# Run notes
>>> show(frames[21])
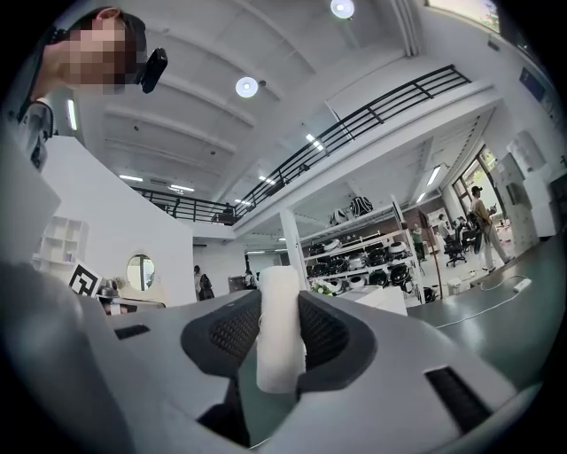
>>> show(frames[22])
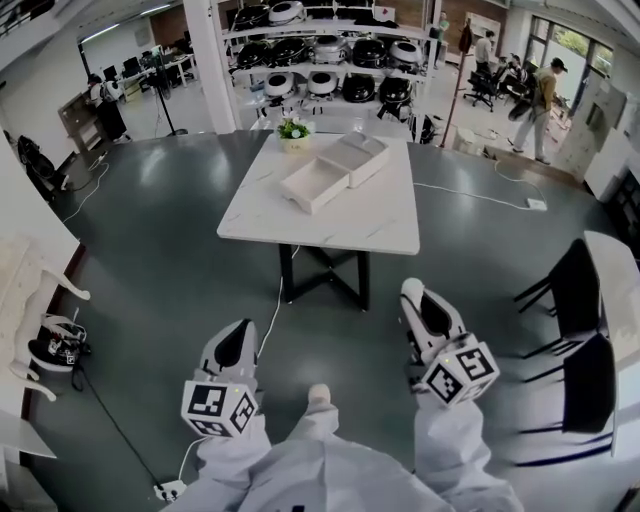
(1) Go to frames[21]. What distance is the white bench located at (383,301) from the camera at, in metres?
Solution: It's 0.57 m away.
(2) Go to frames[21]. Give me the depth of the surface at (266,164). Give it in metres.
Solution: Roughly 6.58 m from the viewpoint.
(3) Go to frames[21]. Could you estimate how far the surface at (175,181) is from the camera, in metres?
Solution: Roughly 5.94 m.
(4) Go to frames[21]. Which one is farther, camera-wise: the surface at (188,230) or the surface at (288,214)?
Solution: The surface at (288,214) lies farther out.
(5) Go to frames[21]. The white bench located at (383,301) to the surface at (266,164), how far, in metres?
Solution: I get 7.12 m.
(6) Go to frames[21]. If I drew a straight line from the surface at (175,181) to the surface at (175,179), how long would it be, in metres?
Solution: About 0.12 m apart.
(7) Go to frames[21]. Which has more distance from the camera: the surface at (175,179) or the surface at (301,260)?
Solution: That would be the surface at (175,179).
